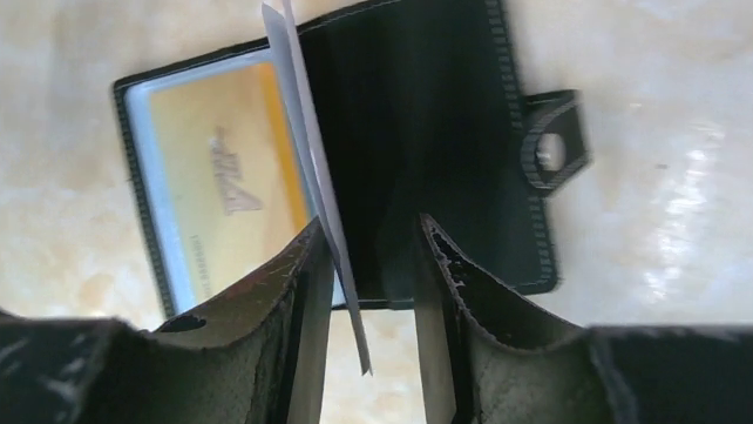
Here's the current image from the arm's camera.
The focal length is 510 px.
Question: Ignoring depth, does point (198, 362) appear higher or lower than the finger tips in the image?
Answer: lower

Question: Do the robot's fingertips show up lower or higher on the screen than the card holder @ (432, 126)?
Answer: lower

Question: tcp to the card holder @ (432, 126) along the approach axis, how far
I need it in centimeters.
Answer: 3.0 cm

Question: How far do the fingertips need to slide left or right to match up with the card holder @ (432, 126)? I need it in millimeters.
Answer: 18 mm to the right

